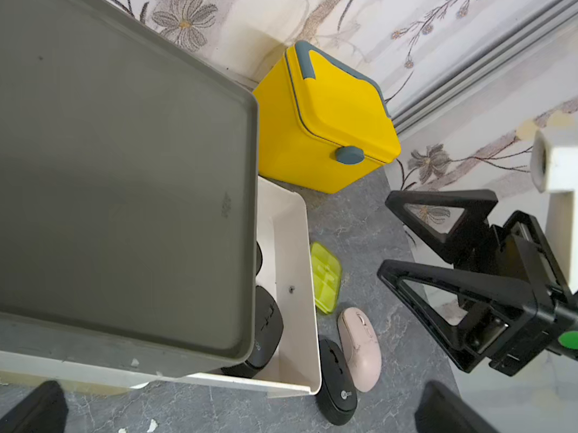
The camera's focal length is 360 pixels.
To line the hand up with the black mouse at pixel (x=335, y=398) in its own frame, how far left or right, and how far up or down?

0.126 metres to the right; 0.339 metres down.

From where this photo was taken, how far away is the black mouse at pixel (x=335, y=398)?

~0.464 metres.

